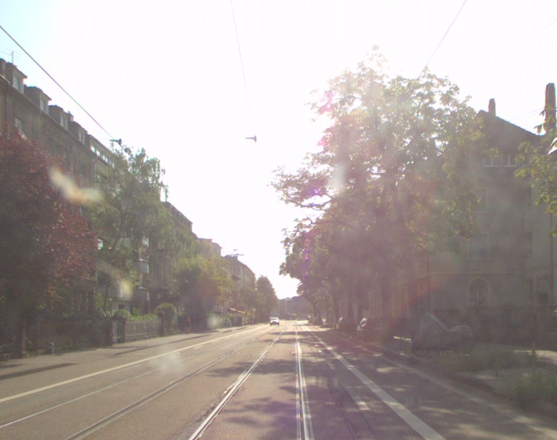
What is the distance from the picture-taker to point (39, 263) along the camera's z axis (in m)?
17.7

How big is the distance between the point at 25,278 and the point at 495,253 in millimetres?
27147

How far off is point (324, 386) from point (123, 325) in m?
23.8

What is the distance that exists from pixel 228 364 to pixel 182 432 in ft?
31.7

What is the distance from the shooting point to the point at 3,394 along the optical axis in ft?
34.6

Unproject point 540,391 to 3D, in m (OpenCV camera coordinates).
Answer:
(4.28, 2.74, 7.64)

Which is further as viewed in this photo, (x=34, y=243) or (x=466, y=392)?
(x=34, y=243)

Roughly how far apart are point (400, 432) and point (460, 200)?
1785 cm

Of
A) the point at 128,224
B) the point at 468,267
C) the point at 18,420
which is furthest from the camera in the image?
the point at 128,224

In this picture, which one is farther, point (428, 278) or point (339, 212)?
point (428, 278)

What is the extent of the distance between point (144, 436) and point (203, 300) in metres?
53.1

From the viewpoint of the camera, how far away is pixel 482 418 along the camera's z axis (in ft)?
22.6

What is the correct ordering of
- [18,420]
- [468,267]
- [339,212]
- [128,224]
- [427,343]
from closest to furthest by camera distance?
[18,420]
[427,343]
[339,212]
[468,267]
[128,224]

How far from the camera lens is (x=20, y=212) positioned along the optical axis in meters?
18.9

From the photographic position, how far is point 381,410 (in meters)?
7.55

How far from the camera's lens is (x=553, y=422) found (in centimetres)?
663

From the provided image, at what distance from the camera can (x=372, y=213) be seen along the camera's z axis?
2720 centimetres

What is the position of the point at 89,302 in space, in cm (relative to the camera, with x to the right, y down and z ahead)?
(-1404, 616, 3727)

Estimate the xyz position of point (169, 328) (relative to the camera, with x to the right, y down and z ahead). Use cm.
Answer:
(-965, 963, 4381)

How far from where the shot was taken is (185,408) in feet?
26.1

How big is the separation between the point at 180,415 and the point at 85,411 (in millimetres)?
1774

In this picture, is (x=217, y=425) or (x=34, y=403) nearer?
(x=217, y=425)

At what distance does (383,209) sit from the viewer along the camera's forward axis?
87.9ft
